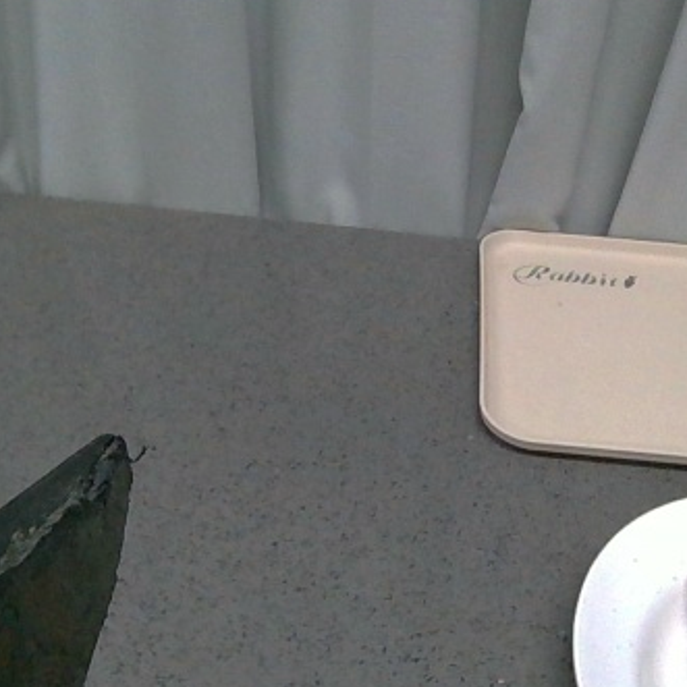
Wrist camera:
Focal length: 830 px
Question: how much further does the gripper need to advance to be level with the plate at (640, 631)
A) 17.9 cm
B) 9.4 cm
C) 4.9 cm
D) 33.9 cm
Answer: A)

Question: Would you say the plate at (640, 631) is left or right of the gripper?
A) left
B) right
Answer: B)

